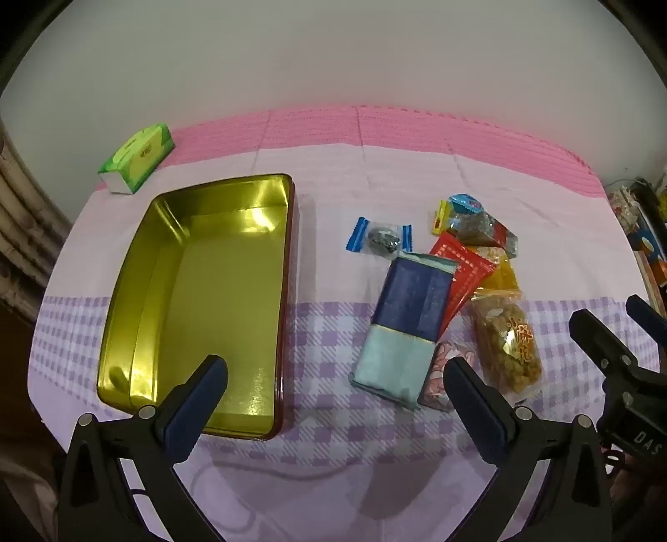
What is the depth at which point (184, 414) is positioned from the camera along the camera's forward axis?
64 millimetres

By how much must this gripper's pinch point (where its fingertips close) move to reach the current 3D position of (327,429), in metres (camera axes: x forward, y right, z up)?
(0.042, -0.005, -0.078)

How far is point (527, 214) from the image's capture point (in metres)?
0.280

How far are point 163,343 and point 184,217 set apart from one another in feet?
0.526

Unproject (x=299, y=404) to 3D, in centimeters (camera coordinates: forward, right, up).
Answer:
(18.3, -2.7, -9.6)

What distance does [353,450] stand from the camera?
6.46 inches

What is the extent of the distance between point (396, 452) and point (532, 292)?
220mm

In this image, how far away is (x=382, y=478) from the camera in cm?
15.2

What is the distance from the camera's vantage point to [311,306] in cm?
22.3

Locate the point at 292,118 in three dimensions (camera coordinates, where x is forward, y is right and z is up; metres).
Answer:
(0.386, -0.075, 0.292)

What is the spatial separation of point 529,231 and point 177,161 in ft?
1.835

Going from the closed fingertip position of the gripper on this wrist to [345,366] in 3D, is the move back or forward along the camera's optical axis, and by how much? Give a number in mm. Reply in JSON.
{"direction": "forward", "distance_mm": 68}

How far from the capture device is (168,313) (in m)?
0.219

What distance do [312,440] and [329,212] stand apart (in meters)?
0.224

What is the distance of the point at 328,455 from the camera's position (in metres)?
0.162

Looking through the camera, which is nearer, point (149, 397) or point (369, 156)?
point (149, 397)

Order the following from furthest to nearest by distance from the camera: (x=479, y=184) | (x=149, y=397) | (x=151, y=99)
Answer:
(x=151, y=99) → (x=479, y=184) → (x=149, y=397)

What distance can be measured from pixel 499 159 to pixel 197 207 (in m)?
0.475

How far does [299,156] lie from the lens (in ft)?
1.077

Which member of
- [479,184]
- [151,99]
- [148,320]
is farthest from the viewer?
[151,99]

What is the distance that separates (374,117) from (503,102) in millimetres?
290

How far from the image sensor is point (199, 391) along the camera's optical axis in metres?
0.075

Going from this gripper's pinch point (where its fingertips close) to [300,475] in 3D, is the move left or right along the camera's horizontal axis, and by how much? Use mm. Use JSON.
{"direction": "left", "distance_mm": 26}

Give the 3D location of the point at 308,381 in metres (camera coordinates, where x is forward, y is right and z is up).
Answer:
(0.192, -0.020, -0.079)

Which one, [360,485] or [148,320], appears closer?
[360,485]

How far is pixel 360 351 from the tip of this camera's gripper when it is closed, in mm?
80
